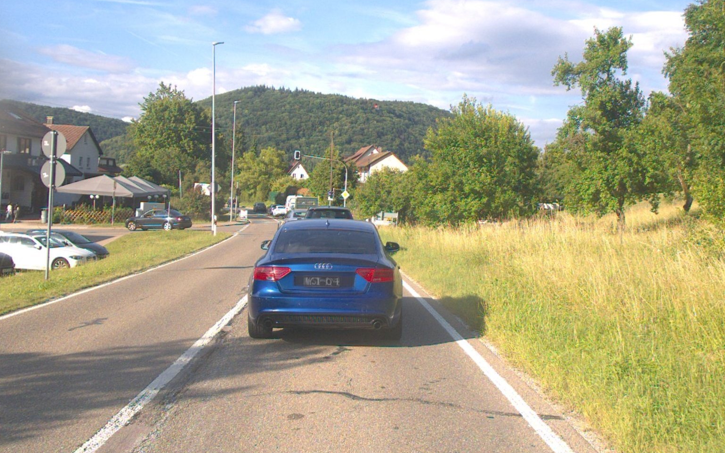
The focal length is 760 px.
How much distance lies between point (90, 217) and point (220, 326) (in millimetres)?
53351

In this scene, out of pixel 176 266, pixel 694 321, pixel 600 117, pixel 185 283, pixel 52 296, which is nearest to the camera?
pixel 694 321

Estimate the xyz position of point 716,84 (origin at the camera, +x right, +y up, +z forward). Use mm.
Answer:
(6744, 2572, 14456)

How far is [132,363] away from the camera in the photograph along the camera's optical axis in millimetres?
7444

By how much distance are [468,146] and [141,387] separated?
30.3m

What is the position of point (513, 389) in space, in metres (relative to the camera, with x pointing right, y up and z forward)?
(1.35, -1.39, 6.80)

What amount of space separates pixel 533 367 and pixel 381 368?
4.86 ft

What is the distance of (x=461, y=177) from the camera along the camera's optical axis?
1385 inches

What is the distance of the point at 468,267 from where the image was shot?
58.5 feet

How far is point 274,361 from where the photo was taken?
25.1 ft

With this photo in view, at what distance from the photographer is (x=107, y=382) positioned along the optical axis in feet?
21.9

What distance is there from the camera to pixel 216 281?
16.1m

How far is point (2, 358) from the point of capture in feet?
25.3

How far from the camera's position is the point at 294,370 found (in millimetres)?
7282

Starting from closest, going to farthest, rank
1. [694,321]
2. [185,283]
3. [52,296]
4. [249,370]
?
[249,370]
[694,321]
[52,296]
[185,283]

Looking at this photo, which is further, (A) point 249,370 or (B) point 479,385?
(A) point 249,370

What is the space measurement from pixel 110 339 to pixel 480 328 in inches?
183

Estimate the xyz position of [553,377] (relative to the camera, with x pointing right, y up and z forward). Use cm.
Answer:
(174, -131, 695)

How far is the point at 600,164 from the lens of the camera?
1201 inches

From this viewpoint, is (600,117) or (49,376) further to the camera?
(600,117)

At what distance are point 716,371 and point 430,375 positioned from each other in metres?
2.50

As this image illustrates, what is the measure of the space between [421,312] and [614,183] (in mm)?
22432

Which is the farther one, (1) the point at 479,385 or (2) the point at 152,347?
(2) the point at 152,347
